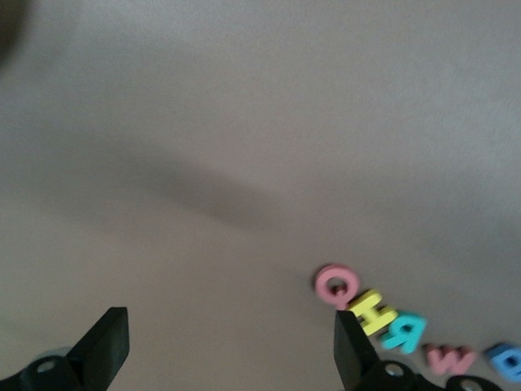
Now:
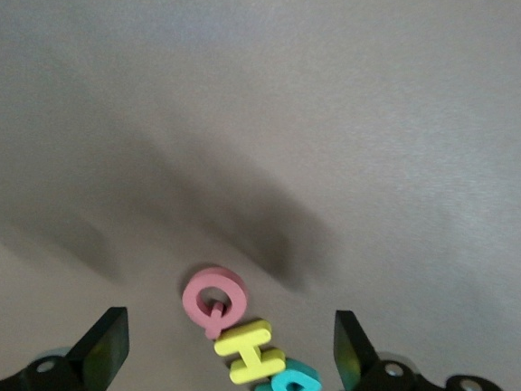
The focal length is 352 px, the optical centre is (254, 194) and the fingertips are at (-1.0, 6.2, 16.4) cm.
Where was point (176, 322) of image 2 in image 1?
[312, 305]
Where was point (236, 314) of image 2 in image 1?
[353, 290]
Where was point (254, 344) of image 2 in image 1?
[371, 306]
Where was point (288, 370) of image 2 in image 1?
[399, 317]
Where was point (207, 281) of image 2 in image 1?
[329, 274]
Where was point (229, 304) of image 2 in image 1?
[347, 285]
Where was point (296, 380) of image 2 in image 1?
[405, 323]
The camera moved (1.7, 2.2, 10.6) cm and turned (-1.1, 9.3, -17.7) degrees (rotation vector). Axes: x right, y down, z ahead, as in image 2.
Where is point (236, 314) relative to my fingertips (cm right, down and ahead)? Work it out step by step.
In image 1: (353, 290)
Lens distortion: small
Corrected for the turn = (353, 290) rotated by (1.1, -9.3, 17.7) degrees = (263, 297)
Shift in x = 263 − 236 = 27 px
Pixels from centre = 263 − 254 = 9 px
Depth = (focal length × move right − pixels from centre × move ahead) ÷ shift = (352 × 1.7 − 9 × 10.6) ÷ 27 = (598.4 − 95.4) ÷ 27 = 503 ÷ 27 = 18.6 cm
Right of the camera = (x − centre x) × depth ÷ focal length = (236 − 254) × 18.6 ÷ 352 = -1.0 cm
Down from the camera = (y − centre y) × depth ÷ focal length = (314 − 194) × 18.6 ÷ 352 = 6.3 cm
Offset = (right, down, depth) − fingertips = (-1.0, 6.3, 18.6) − (-1.0, 6.2, 16.4) = (0.0, 0.1, 2.2) cm
Between the fingers? no
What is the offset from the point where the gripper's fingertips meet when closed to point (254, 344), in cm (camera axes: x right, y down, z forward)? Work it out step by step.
In image 1: (371, 306)
Lens distortion: small
Corrected for the turn = (371, 306) rotated by (1.1, -9.3, 17.7) degrees = (274, 316)
Shift in y = 316 − 344 = -28 px
Pixels from centre = 316 − 194 = 122 px
Depth = (focal length × move down − pixels from centre × move ahead) ÷ shift = (352 × 2.2 − 122 × 10.6) ÷ (-28) = (774.4 − 1293.2) ÷ (-28) = -518.8 ÷ (-28) = 18.5 cm
Right of the camera = (x − centre x) × depth ÷ focal length = (254 − 254) × 18.5 ÷ 352 = 0.0 cm
Down from the camera = (y − centre y) × depth ÷ focal length = (344 − 194) × 18.5 ÷ 352 = 7.9 cm
Offset = (right, down, depth) − fingertips = (0.0, 7.9, 18.5) − (-1.0, 6.2, 16.4) = (1.0, 1.7, 2.1) cm
Between the fingers? no
